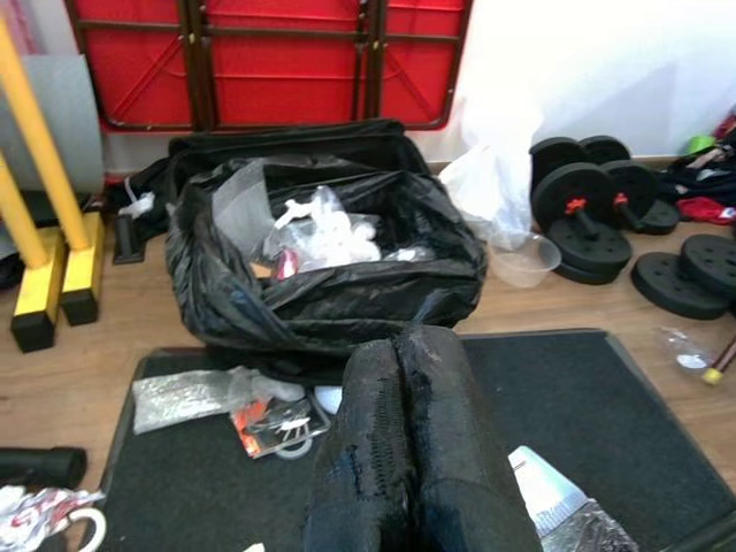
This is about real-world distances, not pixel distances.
Q: distance from point (198, 33) to point (55, 69)? Tell me briefly.
A: Straight line: 0.274 m.
Q: At what distance from the camera does point (202, 276) appear? Tell me briefly.
A: Approximately 0.640 m.
Q: Which is at less depth: point (243, 45) or point (55, 69)? Answer in a sentence.
A: It looks like point (55, 69) is nearer.
Q: Compute the depth of point (338, 159) in camera coordinates. Tell me briefly.
A: 0.891 m.
